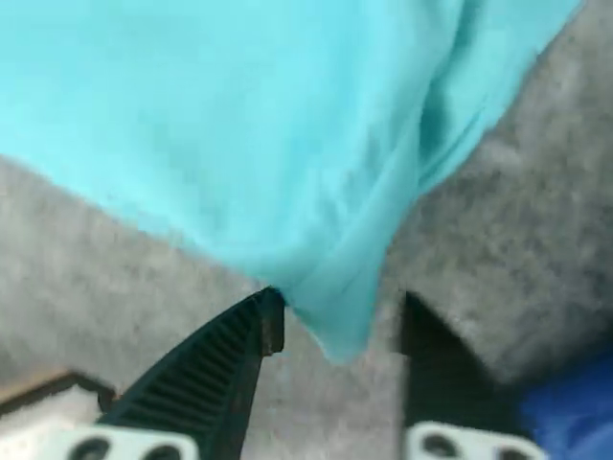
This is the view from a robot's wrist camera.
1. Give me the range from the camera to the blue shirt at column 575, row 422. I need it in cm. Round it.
13 cm
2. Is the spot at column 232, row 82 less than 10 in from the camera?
yes
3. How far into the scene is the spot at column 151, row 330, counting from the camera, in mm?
157 mm
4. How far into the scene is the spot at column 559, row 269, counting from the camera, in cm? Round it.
13 cm
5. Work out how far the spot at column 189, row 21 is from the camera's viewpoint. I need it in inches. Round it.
4 in
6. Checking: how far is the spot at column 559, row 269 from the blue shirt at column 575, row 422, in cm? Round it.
5 cm
